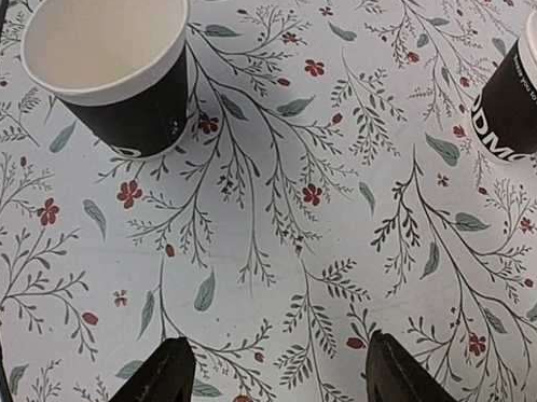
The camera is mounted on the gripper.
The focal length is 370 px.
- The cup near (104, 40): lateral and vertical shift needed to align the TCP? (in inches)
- 4.2 in left and 2.8 in up.
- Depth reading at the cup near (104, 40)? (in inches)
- 8.1 in.
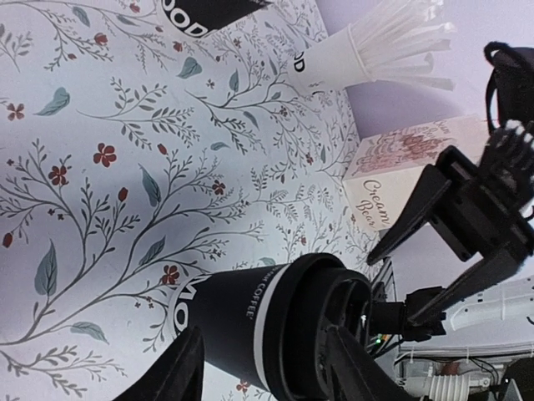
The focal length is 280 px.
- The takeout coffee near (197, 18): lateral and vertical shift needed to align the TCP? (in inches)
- 2.3 in left and 5.3 in up.
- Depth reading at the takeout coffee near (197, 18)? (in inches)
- 8.0 in.
